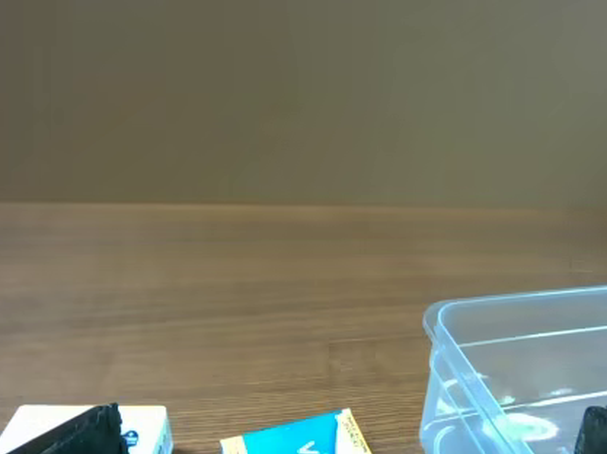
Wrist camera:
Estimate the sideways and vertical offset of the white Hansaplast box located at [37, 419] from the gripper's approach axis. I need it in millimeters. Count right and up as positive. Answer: (-171, -115)
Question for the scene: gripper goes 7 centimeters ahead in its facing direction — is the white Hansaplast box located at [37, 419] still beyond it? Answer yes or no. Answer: yes
